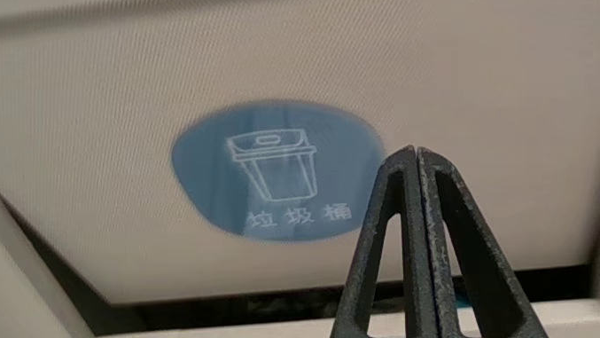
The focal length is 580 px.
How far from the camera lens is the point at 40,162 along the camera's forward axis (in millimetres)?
251

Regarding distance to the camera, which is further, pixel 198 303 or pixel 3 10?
pixel 198 303

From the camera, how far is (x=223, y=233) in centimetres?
27.6

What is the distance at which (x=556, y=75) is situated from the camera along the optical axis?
215 mm

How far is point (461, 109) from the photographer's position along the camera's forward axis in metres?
0.227

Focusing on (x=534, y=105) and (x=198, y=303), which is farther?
(x=198, y=303)

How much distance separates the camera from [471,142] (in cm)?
23.8

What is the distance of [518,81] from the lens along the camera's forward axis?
0.713ft

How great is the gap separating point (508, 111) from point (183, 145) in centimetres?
13.3

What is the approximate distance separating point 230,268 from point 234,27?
0.129 metres

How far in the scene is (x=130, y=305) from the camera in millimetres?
315

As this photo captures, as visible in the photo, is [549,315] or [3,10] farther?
[549,315]

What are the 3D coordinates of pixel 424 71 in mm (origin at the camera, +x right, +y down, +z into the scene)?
(47, -37, 218)

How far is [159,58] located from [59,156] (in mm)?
66

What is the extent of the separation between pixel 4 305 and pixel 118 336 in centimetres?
5.9

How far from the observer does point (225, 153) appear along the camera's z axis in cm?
24.6

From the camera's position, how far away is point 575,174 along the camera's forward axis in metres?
0.244

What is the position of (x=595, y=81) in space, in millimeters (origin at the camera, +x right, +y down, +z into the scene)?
(114, -34, 214)

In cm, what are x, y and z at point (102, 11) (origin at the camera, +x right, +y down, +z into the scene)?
(-6.7, -5.4, 20.8)

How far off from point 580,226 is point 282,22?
0.171 metres

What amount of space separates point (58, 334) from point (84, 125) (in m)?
0.140
